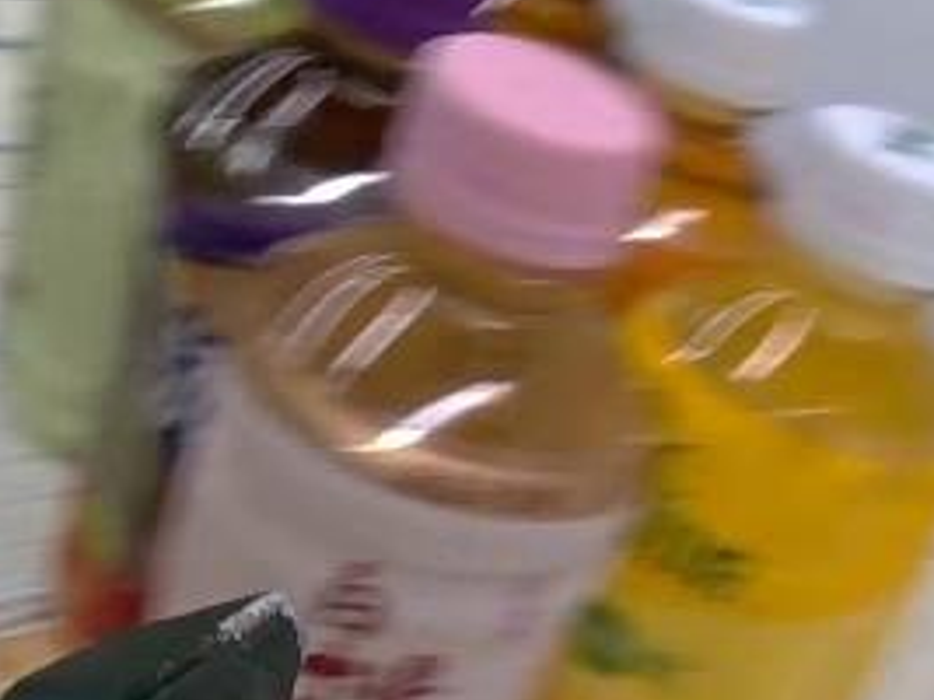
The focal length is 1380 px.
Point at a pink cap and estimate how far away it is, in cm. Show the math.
Location: (526, 152)
Edge pixels: (403, 104), (645, 197)
Span in pixels = √((645 − 403)² + (197 − 104)²) = 259 px
Actual span ≈ 3.2 cm
Distance = focal length × actual span / span in pixels = 1380 × 3.2 / 259 = 17.1 cm
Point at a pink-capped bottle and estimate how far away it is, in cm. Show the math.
Location: (418, 460)
Edge pixels: (195, 438), (580, 598)
Span in pixels = √((580 − 195)² + (598 − 438)²) = 417 px
Actual span ≈ 5.5 cm
Distance = focal length × actual span / span in pixels = 1380 × 5.5 / 417 = 18.2 cm
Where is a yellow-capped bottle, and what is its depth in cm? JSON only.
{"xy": [820, 460], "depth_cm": 22.4}
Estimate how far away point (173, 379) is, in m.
0.212
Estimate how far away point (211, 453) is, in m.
0.180
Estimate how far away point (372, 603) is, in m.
0.172
